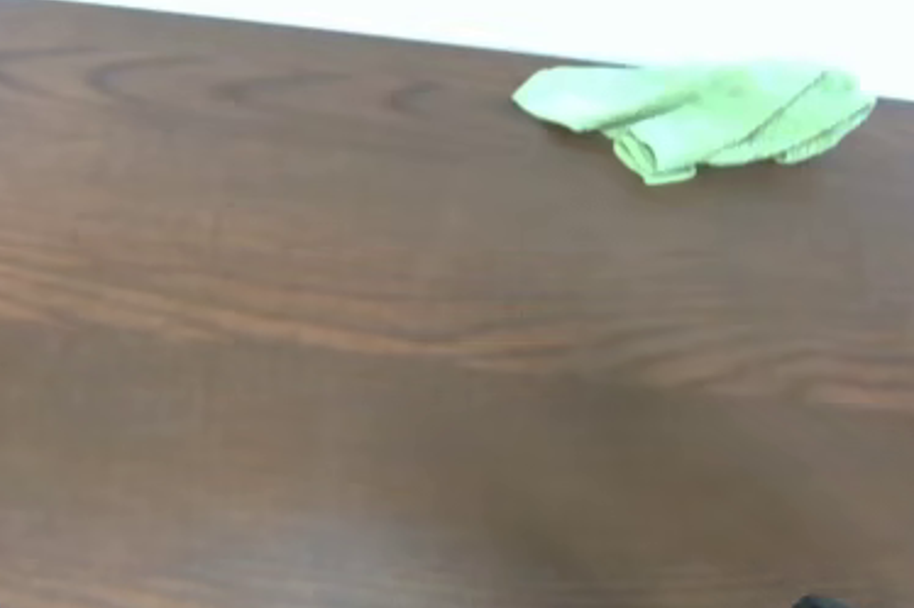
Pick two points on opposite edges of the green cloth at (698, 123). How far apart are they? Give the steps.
Physical span ≈ 23.0 cm
Endpoints: (571, 127), (862, 120)
Span in pixels = sqrt((862 - 571)^2 + (127 - 120)^2) = 291 px
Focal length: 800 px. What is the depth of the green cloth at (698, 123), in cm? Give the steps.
Distance = focal length * physical span / span in pixels = 800 * 23.0 / 291 = 63.2 cm
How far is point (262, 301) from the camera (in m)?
0.512
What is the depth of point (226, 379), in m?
0.475
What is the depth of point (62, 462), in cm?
43.6
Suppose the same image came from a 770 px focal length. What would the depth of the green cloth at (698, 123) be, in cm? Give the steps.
Distance = focal length * physical span / span in pixels = 770 * 23.0 / 291 = 60.9 cm
